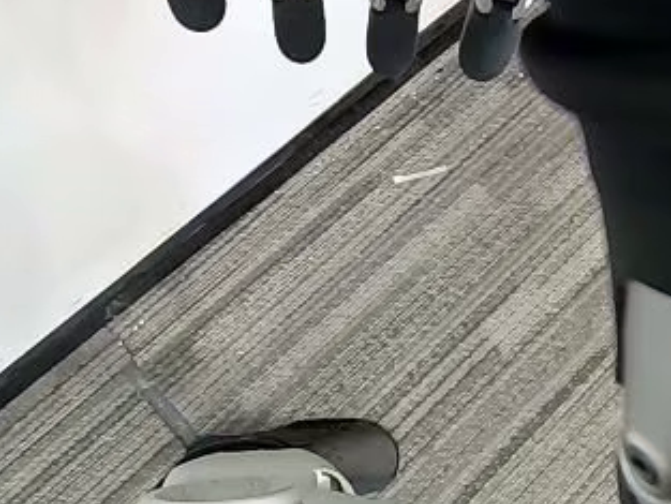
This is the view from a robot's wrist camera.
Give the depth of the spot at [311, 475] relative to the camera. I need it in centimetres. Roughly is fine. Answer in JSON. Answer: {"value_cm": 36}
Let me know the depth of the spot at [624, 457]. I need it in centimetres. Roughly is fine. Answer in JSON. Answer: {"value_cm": 8}
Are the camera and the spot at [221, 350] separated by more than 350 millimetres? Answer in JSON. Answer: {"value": true}
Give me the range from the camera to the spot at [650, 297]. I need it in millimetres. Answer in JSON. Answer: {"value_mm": 63}
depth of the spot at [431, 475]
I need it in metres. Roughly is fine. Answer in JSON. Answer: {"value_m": 0.59}
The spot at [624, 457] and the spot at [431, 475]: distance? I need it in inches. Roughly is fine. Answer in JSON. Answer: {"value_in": 21}
